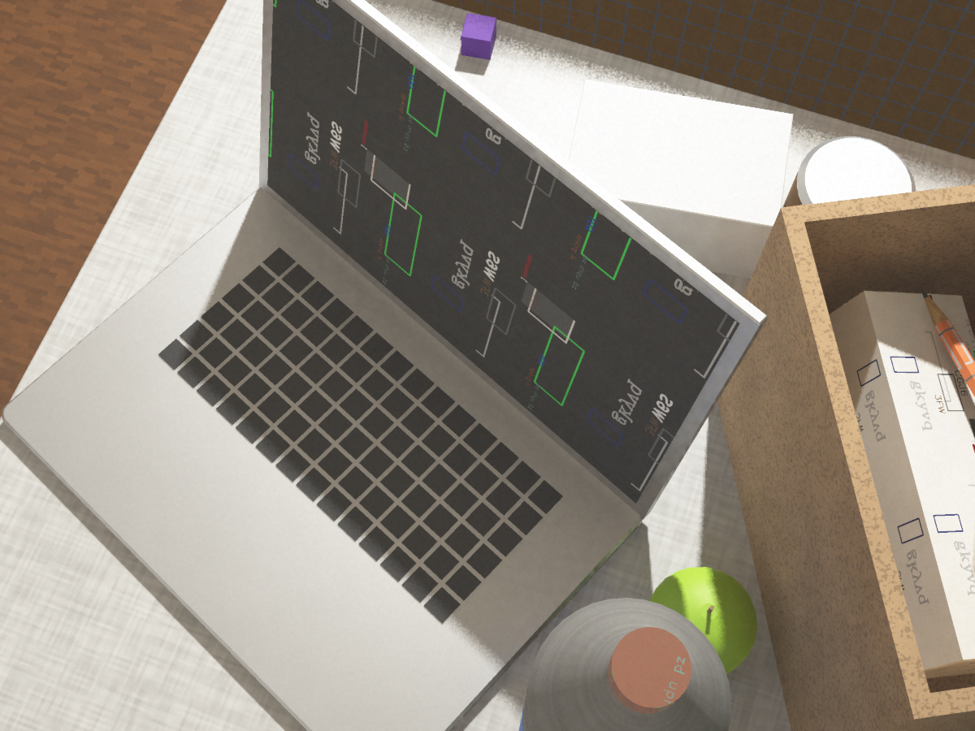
Question: If I'm looking through this camera, how far away is the box at (919, 459)?
[a] 140.6 cm [b] 67.0 cm
Answer: [b]

Question: Which one's nearer, the spot at (12, 700) or the spot at (565, 179)?
[a] the spot at (565, 179) [b] the spot at (12, 700)
Answer: [a]

Question: How far into the scene is the laptop at (390, 386), counting from the camera?
[a] 50.5 cm [b] 84.7 cm
Answer: [b]

